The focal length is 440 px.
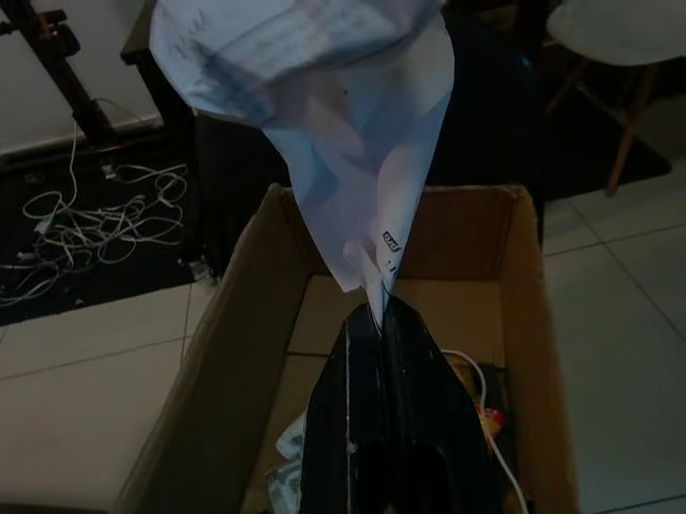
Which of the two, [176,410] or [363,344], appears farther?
[176,410]

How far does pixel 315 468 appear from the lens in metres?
0.064

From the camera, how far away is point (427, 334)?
85mm

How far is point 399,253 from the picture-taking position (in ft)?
0.302

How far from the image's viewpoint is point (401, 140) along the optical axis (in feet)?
0.288

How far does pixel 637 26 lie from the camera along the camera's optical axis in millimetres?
1005

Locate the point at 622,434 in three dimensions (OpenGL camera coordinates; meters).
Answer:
(0.514, -0.342, -0.822)

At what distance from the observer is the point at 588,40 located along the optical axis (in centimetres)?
101.0

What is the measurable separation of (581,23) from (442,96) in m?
1.254

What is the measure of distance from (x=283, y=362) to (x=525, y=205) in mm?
349

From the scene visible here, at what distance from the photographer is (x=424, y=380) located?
7.3 cm

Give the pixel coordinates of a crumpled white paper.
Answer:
(322, 129)

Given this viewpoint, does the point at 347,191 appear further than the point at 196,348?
No

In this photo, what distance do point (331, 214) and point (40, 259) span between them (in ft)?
5.015

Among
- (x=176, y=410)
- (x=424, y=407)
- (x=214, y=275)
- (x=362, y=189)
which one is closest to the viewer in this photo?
(x=424, y=407)

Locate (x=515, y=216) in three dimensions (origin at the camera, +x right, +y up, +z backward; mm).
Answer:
(193, 42, -506)

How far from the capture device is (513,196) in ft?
1.611

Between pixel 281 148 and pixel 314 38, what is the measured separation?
2.9 cm
